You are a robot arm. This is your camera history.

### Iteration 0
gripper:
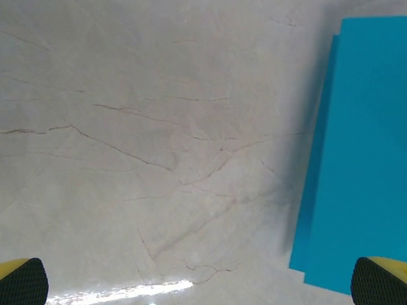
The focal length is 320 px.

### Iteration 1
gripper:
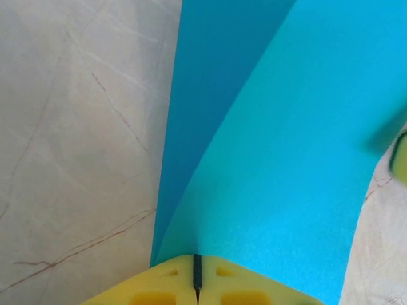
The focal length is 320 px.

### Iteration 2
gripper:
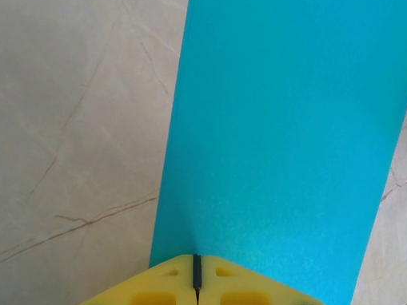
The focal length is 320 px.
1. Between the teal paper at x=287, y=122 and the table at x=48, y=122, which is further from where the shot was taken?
the teal paper
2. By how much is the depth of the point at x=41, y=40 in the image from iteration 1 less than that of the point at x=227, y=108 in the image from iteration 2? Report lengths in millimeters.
26 mm
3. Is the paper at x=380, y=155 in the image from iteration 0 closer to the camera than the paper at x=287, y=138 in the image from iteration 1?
nope
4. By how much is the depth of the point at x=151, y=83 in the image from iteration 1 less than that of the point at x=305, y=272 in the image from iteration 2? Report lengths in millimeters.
47 mm
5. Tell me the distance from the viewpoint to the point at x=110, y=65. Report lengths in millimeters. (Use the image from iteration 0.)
approx. 160 mm
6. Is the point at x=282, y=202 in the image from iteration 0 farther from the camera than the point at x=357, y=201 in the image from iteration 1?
yep
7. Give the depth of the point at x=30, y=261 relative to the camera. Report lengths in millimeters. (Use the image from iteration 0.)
approx. 85 mm
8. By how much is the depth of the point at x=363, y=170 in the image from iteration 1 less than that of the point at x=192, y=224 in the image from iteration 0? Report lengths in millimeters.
62 mm
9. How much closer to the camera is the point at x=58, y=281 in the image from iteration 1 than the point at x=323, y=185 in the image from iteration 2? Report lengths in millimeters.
42 mm
